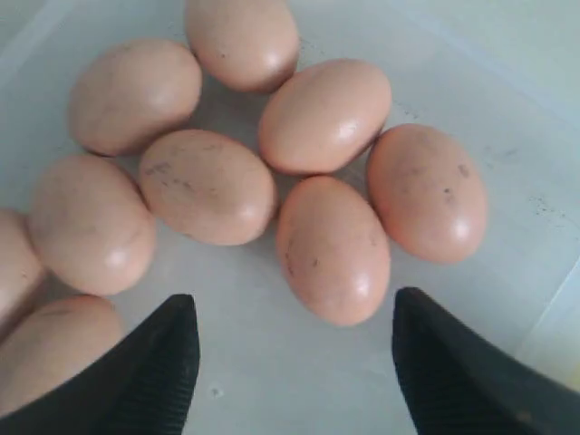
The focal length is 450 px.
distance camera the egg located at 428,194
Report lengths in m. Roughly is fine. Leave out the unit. 0.17
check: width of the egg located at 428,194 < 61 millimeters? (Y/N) Y
